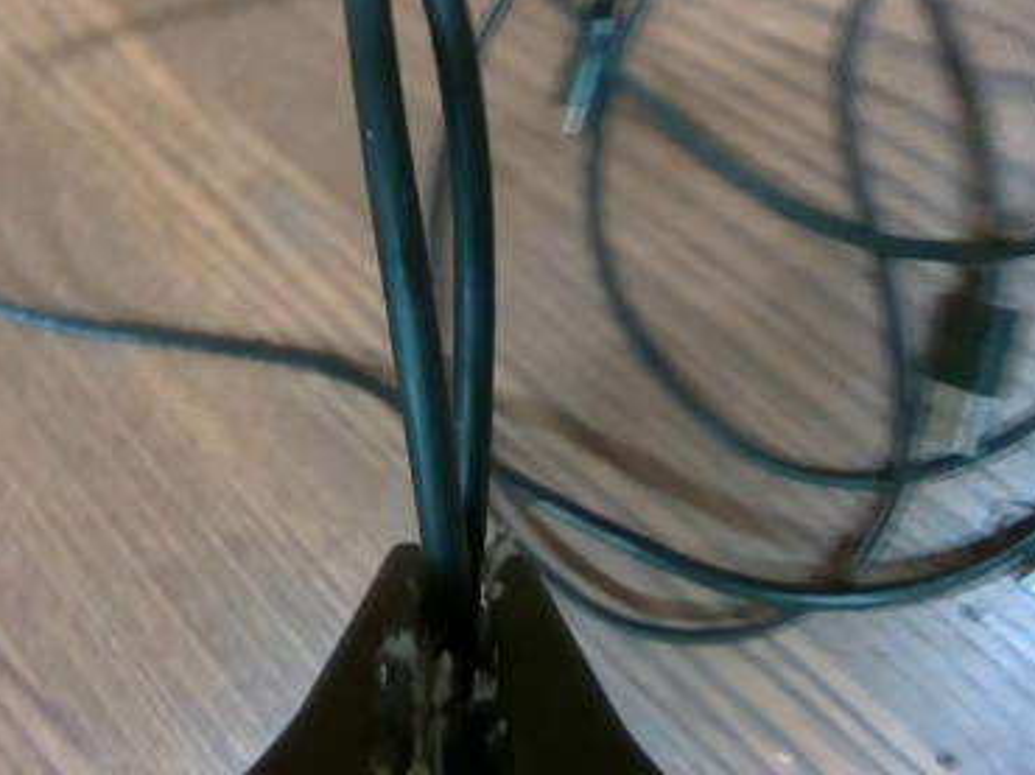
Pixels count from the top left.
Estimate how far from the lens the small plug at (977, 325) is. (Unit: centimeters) 18
